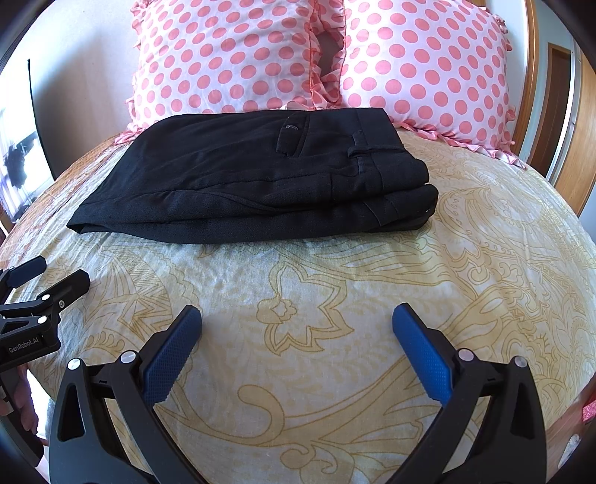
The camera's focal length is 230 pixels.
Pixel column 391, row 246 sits 0.143 m from the camera.
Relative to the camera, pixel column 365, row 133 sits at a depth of 0.210 m.
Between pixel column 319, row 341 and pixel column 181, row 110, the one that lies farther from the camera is pixel column 181, row 110.
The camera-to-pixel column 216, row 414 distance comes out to 0.075 m.
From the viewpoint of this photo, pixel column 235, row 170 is 0.166 m away.
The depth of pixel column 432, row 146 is 0.291 m.
